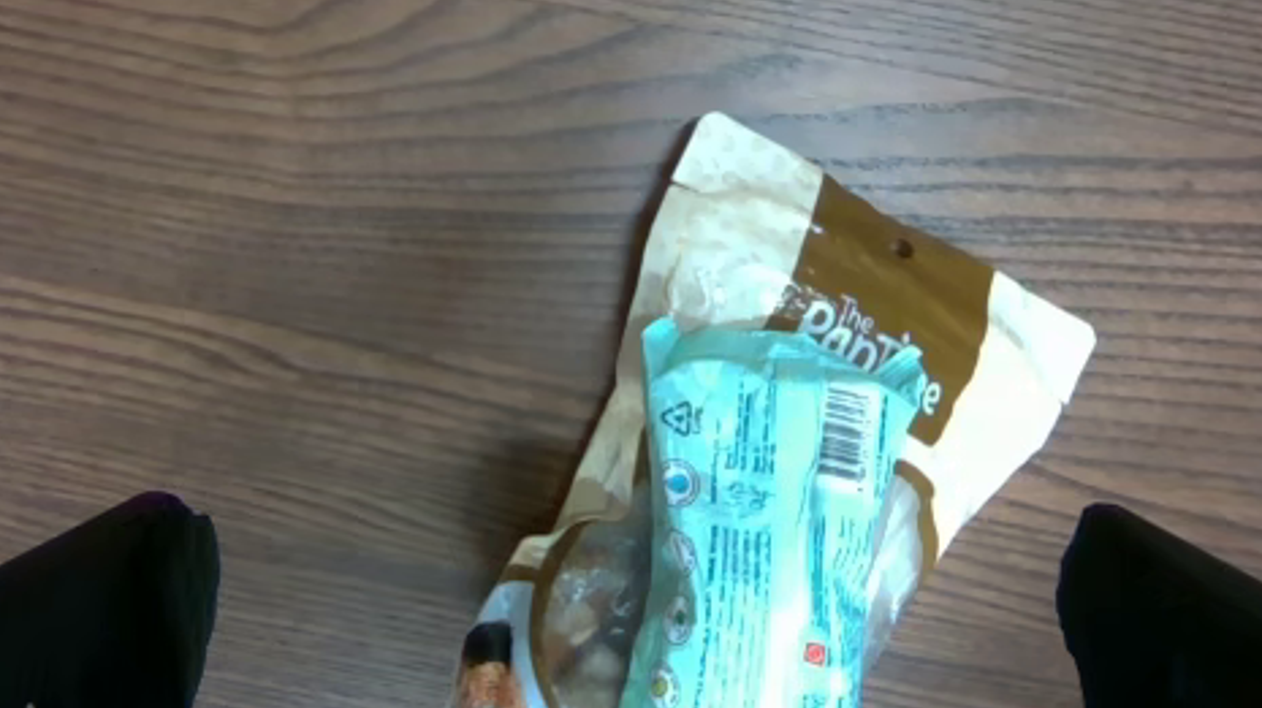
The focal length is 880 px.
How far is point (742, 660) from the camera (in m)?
0.232
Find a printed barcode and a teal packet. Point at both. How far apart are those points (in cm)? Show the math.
Printed barcode: pixel (850, 405), depth: about 24.5 cm
Teal packet: pixel (777, 424), depth: about 24.3 cm
Gap in the image plane: about 2.1 cm
Depth gap = 24.5 - 24.3 = 0.2 cm
Straight-line distance = sqrt(gap in the image plane^2 + depth gap^2) = sqrt(2.1^2 + 0.2^2) = 2.1 cm
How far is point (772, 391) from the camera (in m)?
0.246
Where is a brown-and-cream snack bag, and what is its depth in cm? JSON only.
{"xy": [772, 256], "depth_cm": 26.2}
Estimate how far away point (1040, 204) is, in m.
0.297
